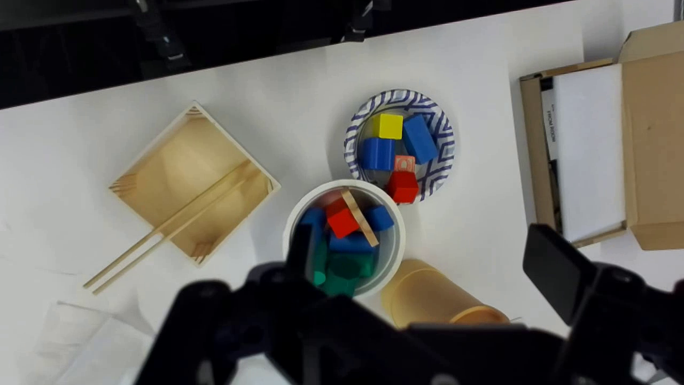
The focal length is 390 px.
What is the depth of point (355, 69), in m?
0.517
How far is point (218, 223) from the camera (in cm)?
49.3
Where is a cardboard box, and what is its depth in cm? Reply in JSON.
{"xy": [652, 54], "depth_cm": 54.0}
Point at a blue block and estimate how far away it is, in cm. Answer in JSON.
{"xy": [419, 142], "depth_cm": 51.1}
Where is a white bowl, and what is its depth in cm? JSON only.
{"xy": [366, 193], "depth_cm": 48.5}
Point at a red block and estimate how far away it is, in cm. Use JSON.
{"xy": [402, 186], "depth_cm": 48.9}
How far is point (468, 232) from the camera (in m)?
0.585
